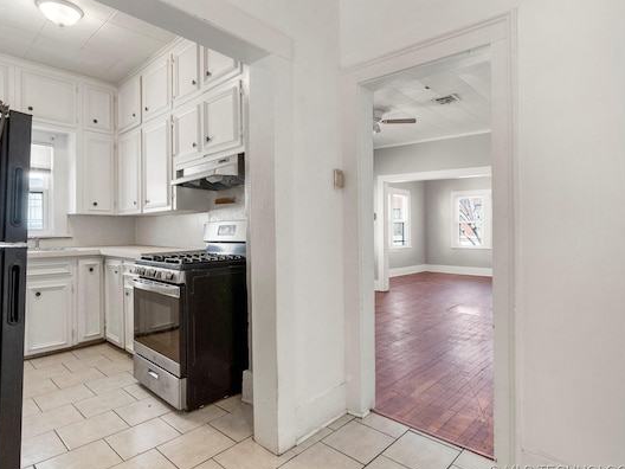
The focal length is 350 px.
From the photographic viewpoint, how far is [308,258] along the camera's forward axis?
2.04 m

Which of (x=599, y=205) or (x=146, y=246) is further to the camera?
(x=146, y=246)

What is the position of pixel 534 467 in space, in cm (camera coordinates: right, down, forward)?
(99, 104, 155)

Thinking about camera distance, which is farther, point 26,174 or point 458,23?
point 458,23

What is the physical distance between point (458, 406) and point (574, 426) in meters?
0.87

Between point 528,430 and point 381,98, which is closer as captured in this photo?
point 528,430

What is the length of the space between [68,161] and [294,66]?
3.31 metres

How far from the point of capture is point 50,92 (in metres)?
3.65

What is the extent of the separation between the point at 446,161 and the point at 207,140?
4.48m

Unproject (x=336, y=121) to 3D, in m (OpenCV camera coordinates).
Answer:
(0.16, -0.71, 2.23)

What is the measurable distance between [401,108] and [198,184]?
2.92 metres

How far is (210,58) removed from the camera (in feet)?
9.16

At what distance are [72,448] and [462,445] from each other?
2.07 m

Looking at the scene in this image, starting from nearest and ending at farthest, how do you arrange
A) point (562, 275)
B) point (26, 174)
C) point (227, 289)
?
point (26, 174) → point (562, 275) → point (227, 289)

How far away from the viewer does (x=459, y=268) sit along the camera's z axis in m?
8.87

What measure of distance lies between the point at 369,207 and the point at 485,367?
1.77 metres

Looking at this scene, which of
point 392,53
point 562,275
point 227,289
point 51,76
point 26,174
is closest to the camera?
point 26,174

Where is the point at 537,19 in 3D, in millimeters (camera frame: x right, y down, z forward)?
(1000, -952, 1525)

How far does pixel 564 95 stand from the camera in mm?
1469

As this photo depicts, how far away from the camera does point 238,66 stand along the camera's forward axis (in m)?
2.54

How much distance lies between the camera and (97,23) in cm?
286

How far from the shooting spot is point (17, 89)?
345cm

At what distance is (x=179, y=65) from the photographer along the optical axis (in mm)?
3151
